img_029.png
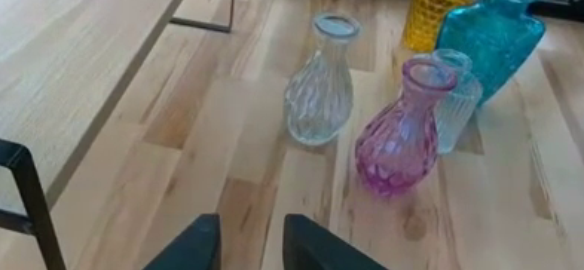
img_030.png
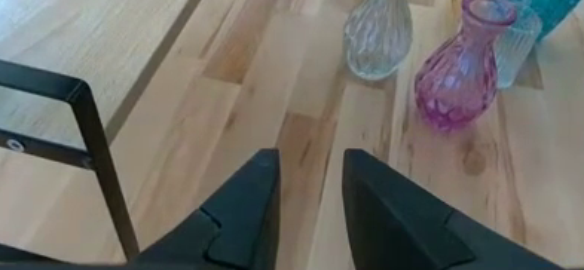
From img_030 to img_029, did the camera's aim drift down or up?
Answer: up
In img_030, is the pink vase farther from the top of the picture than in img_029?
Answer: no
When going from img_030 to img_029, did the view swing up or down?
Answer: up
